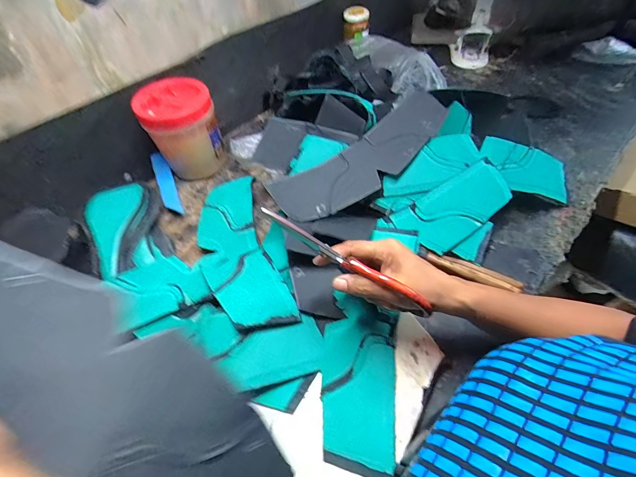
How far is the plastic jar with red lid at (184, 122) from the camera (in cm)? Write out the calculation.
Opposite edges: (160, 79), (208, 177)
Actual span: about 19.8 cm
Span in the image = sqrt((208 - 160)^2 + (177 - 79)^2) = 109 px
Focal length: about 320 px
Depth = focal length * actual span / span in the image = 320 * 19.8 / 109 = 58.1 cm
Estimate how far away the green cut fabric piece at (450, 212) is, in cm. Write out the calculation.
Opposite edges: (397, 228), (496, 168)
Actual span: about 17.0 cm
Span in the image = sqrt((496 - 397)^2 + (228 - 168)^2) = 116 px
Depth = focal length * actual span / span in the image = 320 * 17.0 / 116 = 46.9 cm
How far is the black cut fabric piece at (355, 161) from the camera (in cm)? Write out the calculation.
Opposite edges: (282, 211), (447, 108)
Actual span: about 29.5 cm
Span in the image = sqrt((447 - 282)^2 + (211 - 108)^2) = 195 px
Depth = focal length * actual span / span in the image = 320 * 29.5 / 195 = 48.4 cm
